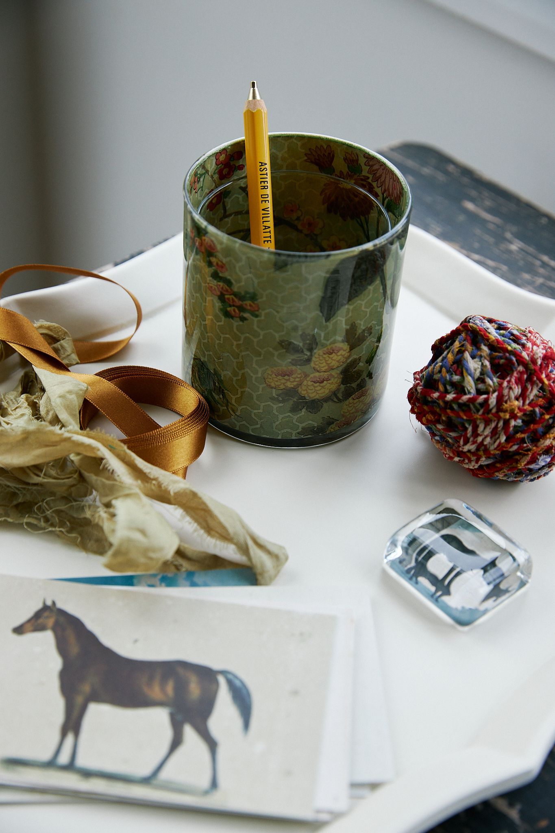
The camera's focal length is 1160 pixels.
What's the depth to the glass tumbler at pixel 293,293? -> 422 mm.
What's the depth to the glass rim at pixel 305,253? -> 406 mm.
What's the depth to the spot at 321,294? -> 424 mm.
What's the depth to the glass paperweight at pixel 457,561? -> 424 mm.
What's the depth to the yellow pencil at pixel 258,171? -> 454 mm.
What's the depth to the spot at 221,587? -> 416 mm.
